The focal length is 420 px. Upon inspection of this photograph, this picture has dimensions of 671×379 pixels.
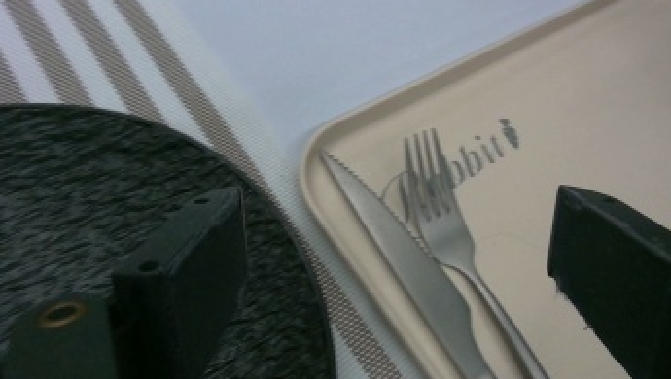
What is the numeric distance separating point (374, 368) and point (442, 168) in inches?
4.06

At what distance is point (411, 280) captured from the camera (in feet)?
0.61

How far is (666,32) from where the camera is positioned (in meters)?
0.31

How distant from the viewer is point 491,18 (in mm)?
285

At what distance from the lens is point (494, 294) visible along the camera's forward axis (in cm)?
19.0

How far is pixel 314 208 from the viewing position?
18.6 cm

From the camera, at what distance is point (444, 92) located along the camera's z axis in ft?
0.79

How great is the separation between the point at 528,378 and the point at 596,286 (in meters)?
0.12

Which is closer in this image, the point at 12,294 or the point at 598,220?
the point at 598,220

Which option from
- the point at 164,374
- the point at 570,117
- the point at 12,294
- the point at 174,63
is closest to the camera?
the point at 164,374

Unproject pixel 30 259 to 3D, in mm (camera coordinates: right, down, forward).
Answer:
(-109, 25, 159)

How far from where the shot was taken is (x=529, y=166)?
0.23m

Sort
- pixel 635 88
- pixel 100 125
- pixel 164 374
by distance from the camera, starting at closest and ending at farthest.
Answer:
pixel 164 374 < pixel 100 125 < pixel 635 88

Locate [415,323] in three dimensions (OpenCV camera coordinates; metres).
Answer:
(0.034, 0.057, 0.179)

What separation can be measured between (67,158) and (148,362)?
13.3cm

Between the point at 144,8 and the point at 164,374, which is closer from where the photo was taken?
the point at 164,374

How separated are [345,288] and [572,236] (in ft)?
0.36

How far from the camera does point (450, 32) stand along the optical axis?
27.2 cm

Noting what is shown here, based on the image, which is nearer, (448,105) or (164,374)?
(164,374)

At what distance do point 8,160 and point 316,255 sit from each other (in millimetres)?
123

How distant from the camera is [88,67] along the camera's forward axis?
0.21 metres

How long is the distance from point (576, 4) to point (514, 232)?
218 mm

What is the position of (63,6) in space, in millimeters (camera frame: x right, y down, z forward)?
(-143, -96, 229)
